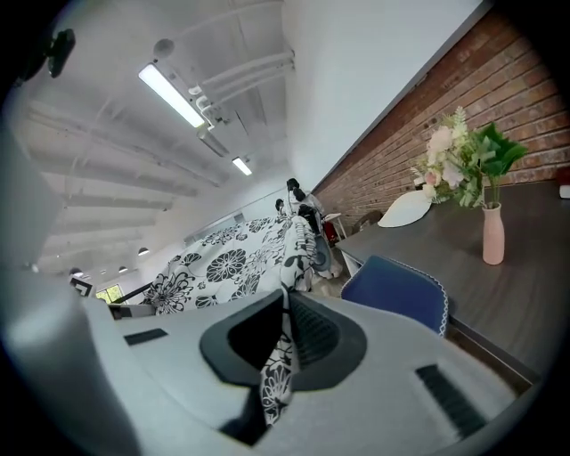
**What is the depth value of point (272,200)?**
Looks like 5.06 m.

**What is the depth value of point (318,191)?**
Looks like 3.38 m.

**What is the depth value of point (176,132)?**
Looks like 1.89 m.

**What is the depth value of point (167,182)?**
Looks like 3.42 m.

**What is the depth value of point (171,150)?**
Looks like 2.23 m.

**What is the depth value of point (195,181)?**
Looks like 4.25 m.

